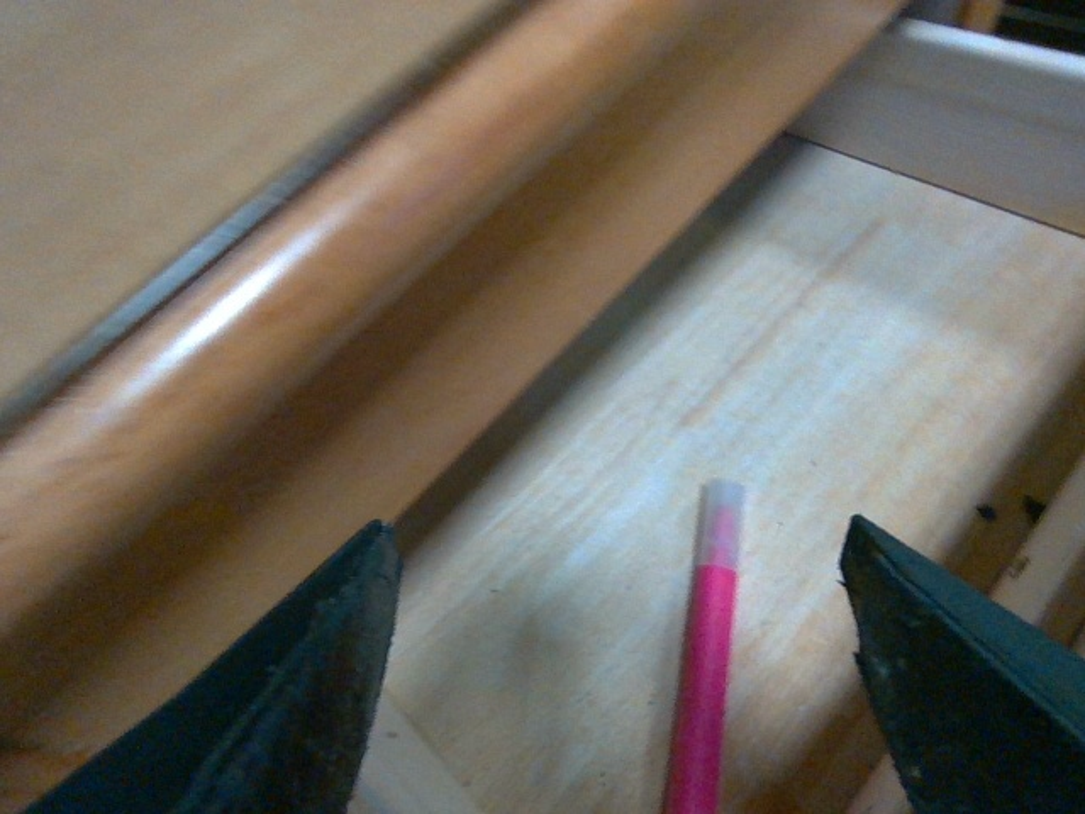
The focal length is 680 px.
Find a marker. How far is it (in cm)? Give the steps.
Pixel: (706, 670)
Endpoints: (683, 646), (730, 651)
Size in pixels = sqrt((730 - 683)^2 + (651 - 646)^2) = 47 px
Actual size: about 1.6 cm
Distance from the camera = focal length * actual size / size in pixels = 680 * 1.6 / 47 = 23.1 cm
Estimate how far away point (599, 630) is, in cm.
25.9
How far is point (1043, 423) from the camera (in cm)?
25.9
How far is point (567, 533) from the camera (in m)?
0.283
